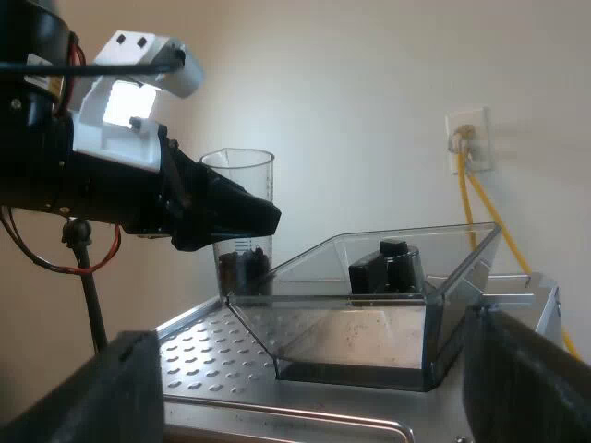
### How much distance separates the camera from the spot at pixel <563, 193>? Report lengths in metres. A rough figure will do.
1.11m

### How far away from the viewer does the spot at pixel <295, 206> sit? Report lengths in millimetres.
1344mm

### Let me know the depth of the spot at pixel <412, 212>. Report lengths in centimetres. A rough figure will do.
122cm

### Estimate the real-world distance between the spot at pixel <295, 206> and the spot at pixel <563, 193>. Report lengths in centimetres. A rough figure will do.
58cm

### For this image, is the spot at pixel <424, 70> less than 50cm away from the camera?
nope

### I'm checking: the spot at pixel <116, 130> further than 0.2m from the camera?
yep

